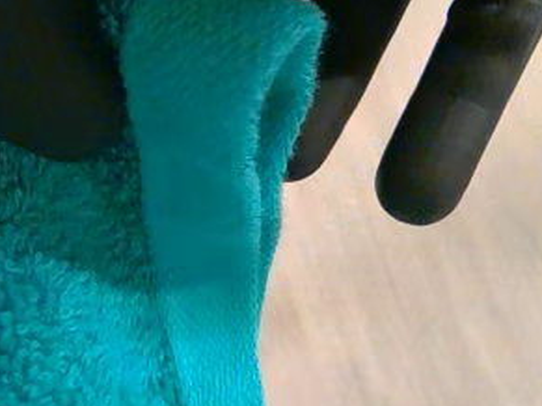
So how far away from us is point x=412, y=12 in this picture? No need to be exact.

0.67 m.

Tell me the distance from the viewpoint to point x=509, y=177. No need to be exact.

0.61 m.

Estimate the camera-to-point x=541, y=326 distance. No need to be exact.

0.57 m.

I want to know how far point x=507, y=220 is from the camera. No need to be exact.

0.60 m.

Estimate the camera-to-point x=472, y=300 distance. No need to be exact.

0.59 m.

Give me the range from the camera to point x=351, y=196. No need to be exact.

0.64 m.

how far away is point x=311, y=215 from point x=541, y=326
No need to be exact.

0.20 m.

